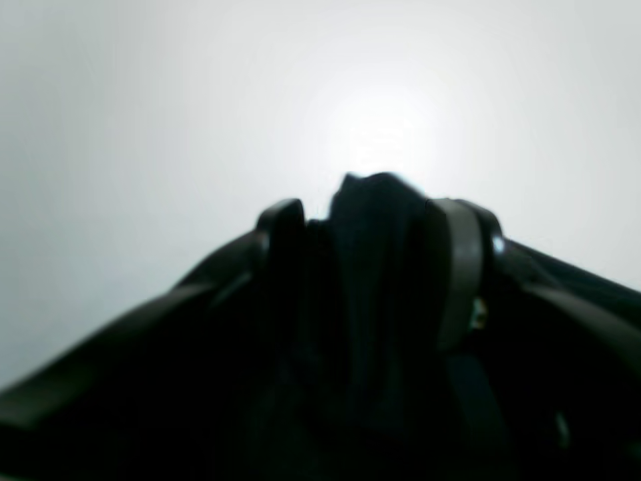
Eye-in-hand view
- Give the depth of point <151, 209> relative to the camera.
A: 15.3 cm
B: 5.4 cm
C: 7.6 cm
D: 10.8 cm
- A: 15.3 cm
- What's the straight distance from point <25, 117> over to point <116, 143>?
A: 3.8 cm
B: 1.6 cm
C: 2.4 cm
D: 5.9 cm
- A: 3.8 cm
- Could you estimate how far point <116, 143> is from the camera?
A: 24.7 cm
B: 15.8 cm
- B: 15.8 cm
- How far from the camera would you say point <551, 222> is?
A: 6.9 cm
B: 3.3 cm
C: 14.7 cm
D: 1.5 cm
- C: 14.7 cm
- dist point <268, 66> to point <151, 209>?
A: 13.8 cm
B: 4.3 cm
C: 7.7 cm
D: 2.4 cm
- C: 7.7 cm
